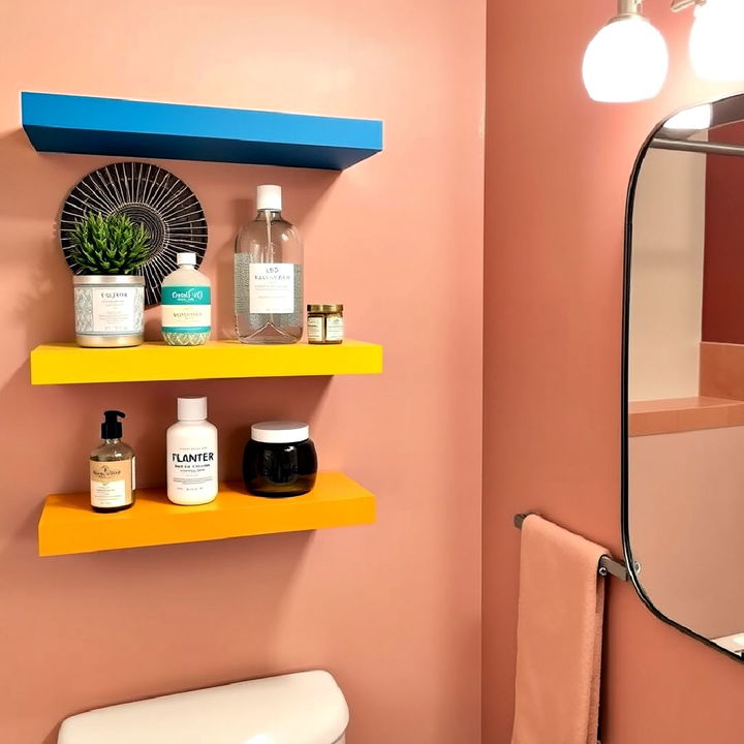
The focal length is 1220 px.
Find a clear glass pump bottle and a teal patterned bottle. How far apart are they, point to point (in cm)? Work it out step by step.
Clear glass pump bottle: pixel (268, 276), depth ≈ 187.1 cm
Teal patterned bottle: pixel (186, 304), depth ≈ 183.7 cm
Gap in the image plane ≈ 12.8 cm
Depth gap = 187.1 - 183.7 = 3.4 cm
Distance = sqrt(gap in the image plane^2 + depth gap^2) = sqrt(12.8^2 + 3.4^2) = 13.2 cm
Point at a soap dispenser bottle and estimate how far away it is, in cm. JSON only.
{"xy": [112, 468], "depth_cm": 184.3}
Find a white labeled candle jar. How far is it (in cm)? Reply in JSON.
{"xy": [109, 310], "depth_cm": 178.5}
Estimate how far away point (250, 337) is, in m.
1.945
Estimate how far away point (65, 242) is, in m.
1.909
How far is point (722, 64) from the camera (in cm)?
154.2
